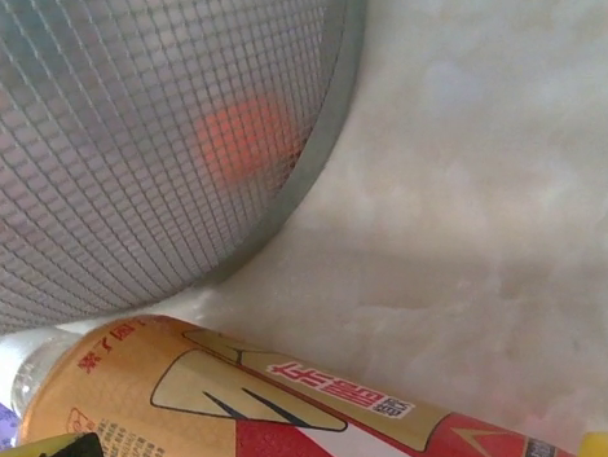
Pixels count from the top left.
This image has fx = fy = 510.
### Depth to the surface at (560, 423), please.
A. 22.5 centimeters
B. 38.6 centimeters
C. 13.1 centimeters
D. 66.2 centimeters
C

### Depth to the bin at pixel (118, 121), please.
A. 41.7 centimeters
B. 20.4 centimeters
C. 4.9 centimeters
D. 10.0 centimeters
D

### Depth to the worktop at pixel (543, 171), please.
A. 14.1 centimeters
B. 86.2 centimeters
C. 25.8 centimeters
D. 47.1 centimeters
A

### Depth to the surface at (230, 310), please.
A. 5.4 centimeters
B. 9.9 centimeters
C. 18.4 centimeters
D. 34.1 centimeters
C

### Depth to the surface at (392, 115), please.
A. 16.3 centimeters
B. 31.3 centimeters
A

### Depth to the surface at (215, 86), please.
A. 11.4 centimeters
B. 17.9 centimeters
A

